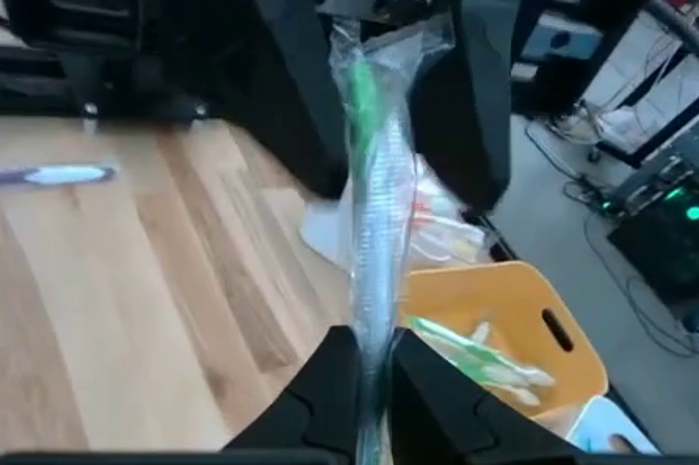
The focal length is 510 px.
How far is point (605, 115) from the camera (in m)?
3.40
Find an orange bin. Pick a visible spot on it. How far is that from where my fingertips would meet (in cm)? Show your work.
Where the fingertips would meet: pixel (373, 347), depth ~ 10.9 cm
Orange bin: pixel (502, 293), depth ~ 52.3 cm
Forward = object depth - fingertip depth = 52.3 - 10.9 = 41.4 cm
Right of the fingertips ~ 17.3 cm
Down from the fingertips ~ 1.5 cm
Total distance = sqrt(forward**2 + right**2 + down**2) = sqrt(41.4**2 + 17.3**2 + 1.5**2) = 44.9 cm
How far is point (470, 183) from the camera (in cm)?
10.5
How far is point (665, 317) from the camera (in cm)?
258.5
